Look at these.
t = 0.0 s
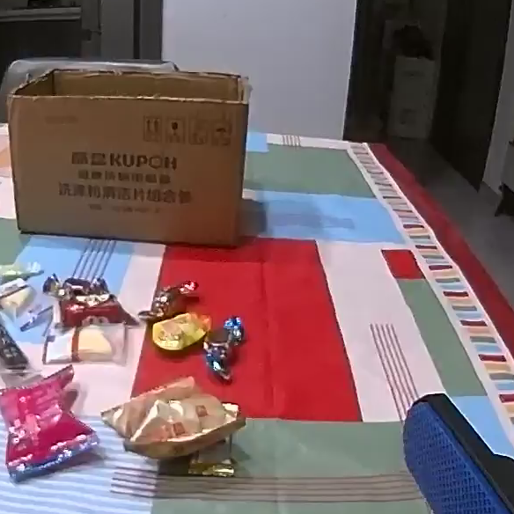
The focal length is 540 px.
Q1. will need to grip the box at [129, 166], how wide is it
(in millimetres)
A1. 234 mm.

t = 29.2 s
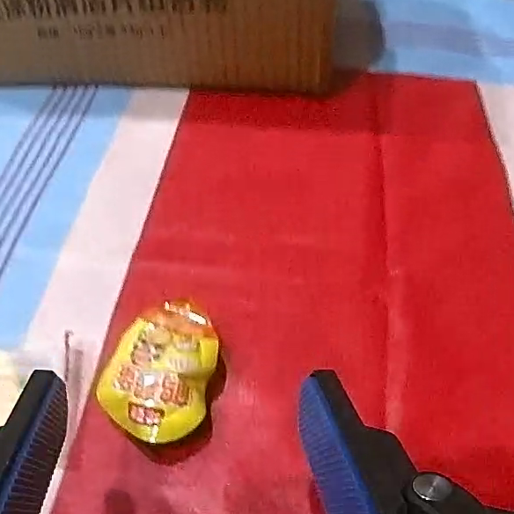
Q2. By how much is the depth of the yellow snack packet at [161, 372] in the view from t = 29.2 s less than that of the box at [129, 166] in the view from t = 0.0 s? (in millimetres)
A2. 360 mm.

